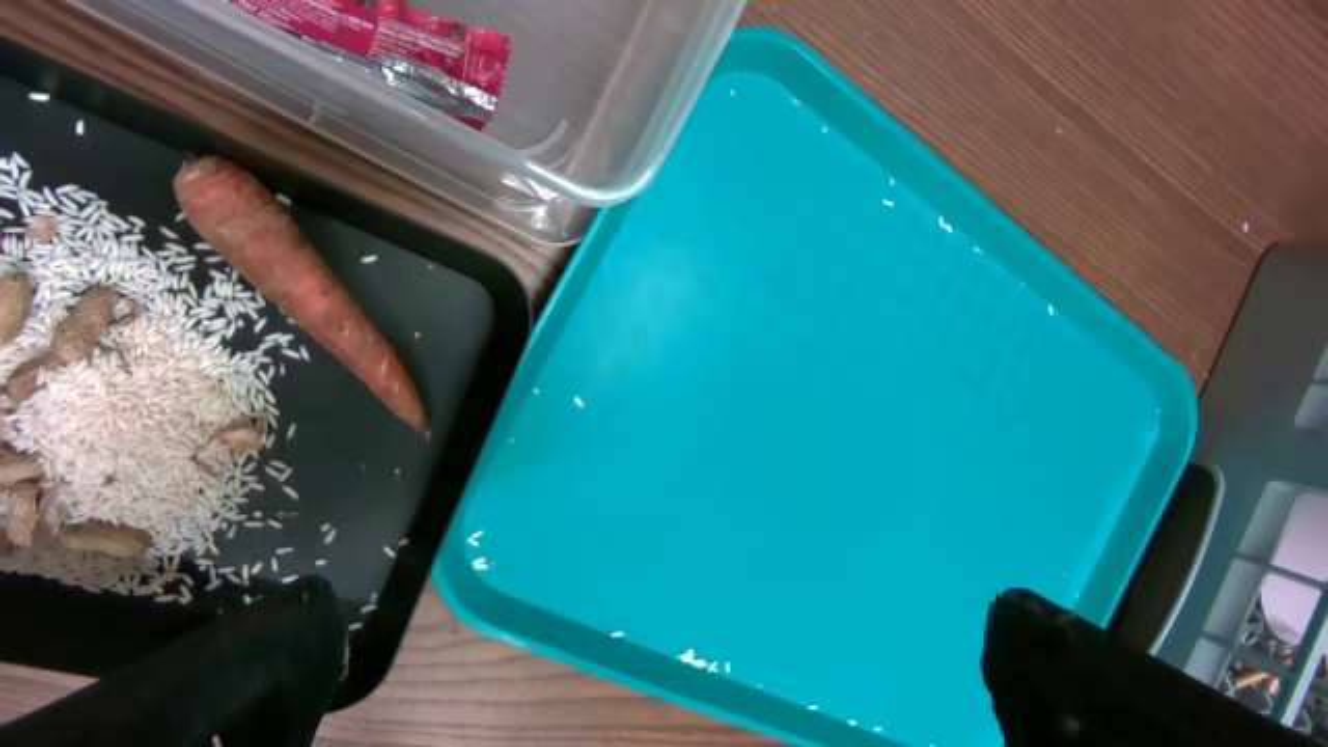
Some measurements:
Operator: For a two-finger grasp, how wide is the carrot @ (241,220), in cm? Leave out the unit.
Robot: 2.2
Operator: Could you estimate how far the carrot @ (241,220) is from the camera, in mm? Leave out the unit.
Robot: 234
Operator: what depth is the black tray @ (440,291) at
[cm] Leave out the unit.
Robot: 28.1
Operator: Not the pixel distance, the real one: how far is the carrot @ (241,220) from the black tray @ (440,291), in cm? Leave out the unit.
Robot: 7.5
